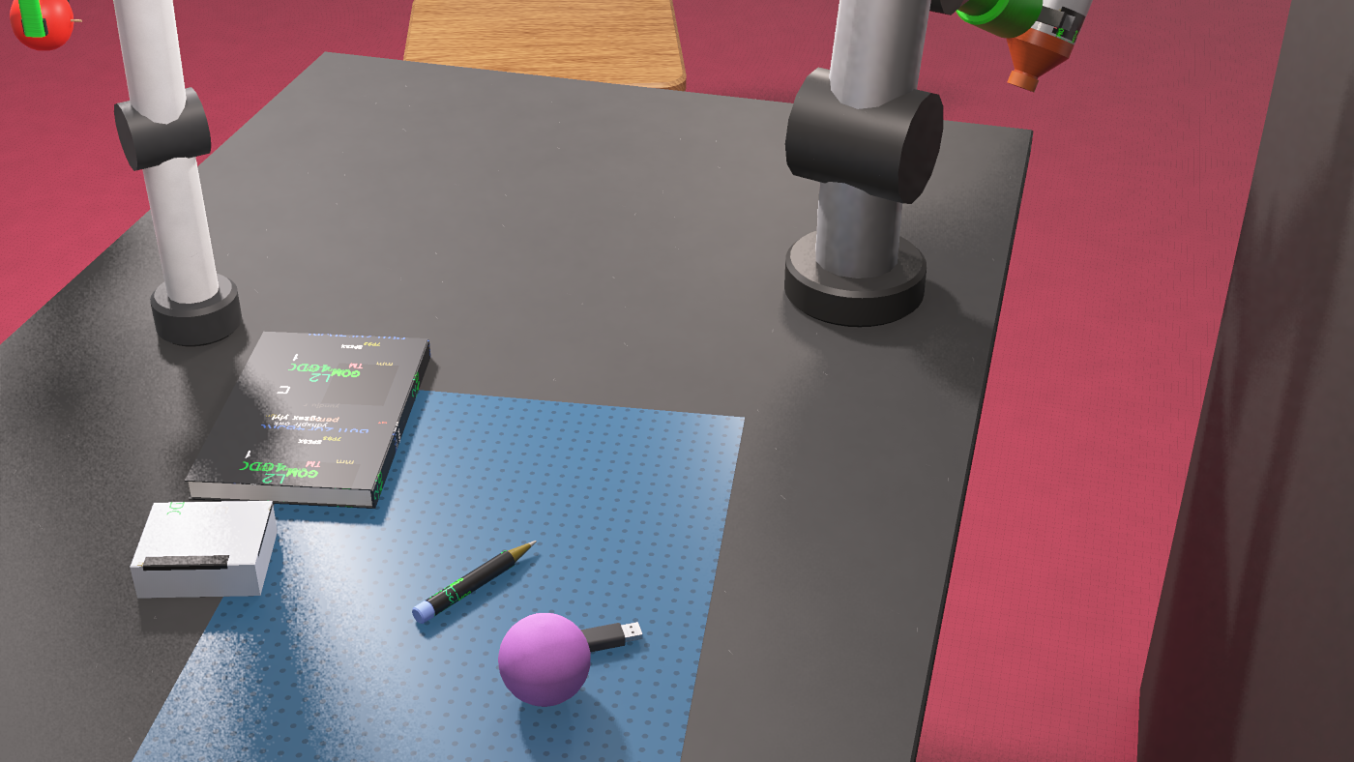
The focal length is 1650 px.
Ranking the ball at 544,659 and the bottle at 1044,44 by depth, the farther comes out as the bottle.
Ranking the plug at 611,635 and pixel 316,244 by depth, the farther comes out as pixel 316,244.
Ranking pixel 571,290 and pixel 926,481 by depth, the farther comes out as pixel 571,290.
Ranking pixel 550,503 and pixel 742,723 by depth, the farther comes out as pixel 550,503.
